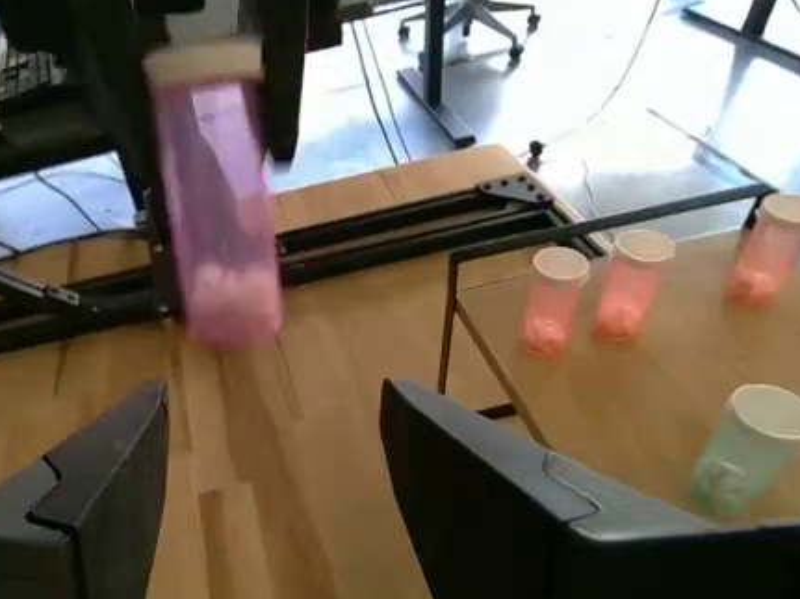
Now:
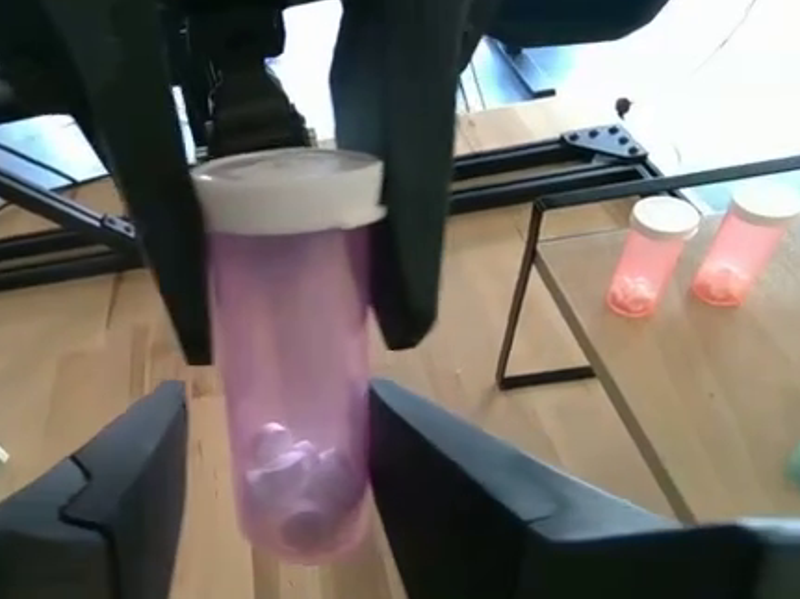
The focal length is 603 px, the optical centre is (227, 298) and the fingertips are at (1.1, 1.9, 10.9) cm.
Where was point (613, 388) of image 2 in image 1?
[532, 423]
